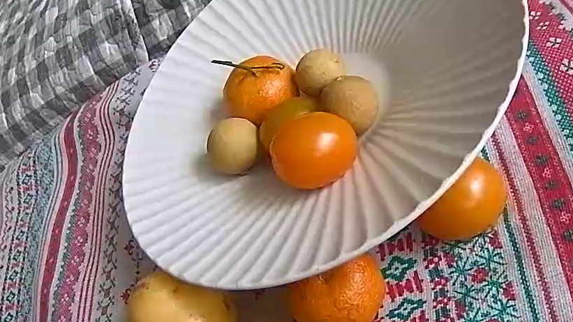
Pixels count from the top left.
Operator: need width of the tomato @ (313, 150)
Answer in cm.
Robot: approx. 3.6 cm
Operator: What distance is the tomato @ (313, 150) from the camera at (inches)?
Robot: approx. 8.0 in
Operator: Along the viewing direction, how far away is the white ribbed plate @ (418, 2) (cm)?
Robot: approx. 23.2 cm
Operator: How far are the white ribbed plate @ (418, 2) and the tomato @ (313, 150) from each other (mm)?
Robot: approx. 93 mm
